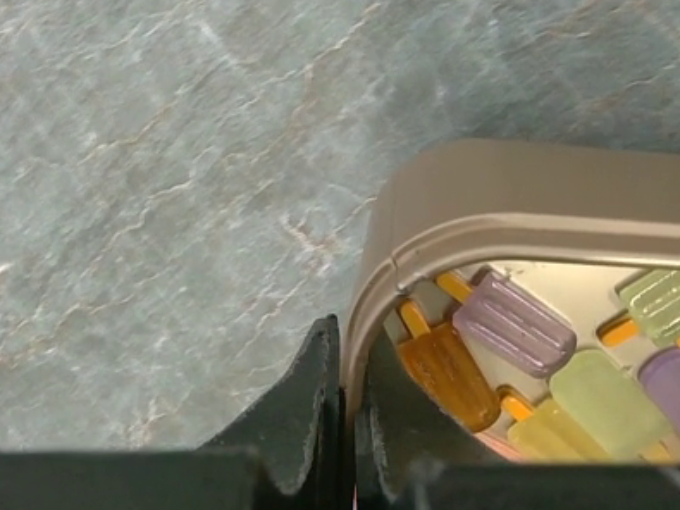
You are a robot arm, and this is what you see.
Query: I'd like the distance from the camera to the candies at (x=606, y=404). I need it in m.
Result: 0.162m
Query: How much greater is the camera distance to the point at (x=241, y=140) than to the point at (x=551, y=374), in m?
Result: 0.055m
Query: Which has more distance from the camera: the point at (x=317, y=6) or the point at (x=202, y=479)?
Result: The point at (x=317, y=6)
Query: Is the distance from the camera to the point at (x=267, y=9) greater than the distance to the point at (x=426, y=359)?
Result: Yes
Query: Give me the direct distance from the candies at (x=606, y=404) to the point at (x=241, y=140). I need it in m.
Result: 0.132m
Query: Depth reading at the point at (x=119, y=235), in m?
Result: 0.245m
